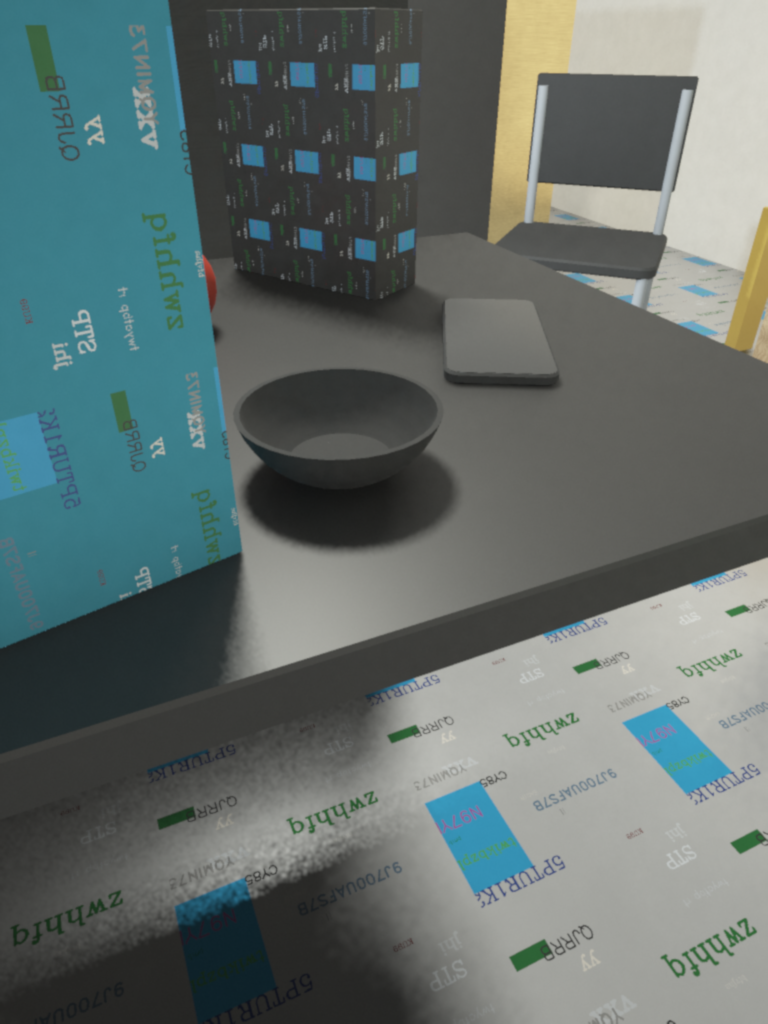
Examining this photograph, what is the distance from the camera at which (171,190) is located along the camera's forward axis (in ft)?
0.746

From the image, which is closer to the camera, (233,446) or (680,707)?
(233,446)

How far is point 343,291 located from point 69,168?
42.9cm

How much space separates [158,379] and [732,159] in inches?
151.55

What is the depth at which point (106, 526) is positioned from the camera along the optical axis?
0.268 metres

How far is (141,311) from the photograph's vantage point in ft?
0.785

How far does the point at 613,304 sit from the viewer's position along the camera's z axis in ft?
1.976

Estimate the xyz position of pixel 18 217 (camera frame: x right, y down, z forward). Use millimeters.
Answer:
(-106, -85, 205)

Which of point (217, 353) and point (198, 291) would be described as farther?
point (217, 353)

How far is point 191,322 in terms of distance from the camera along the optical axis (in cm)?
25.2

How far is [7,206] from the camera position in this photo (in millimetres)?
203

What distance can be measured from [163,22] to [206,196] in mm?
715

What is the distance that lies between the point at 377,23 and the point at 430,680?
0.990 metres

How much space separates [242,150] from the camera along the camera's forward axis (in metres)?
0.616

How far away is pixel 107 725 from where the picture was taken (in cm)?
23.8

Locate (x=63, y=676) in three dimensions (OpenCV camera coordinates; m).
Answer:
(-0.115, 0.059, 0.254)

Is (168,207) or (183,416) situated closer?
(168,207)
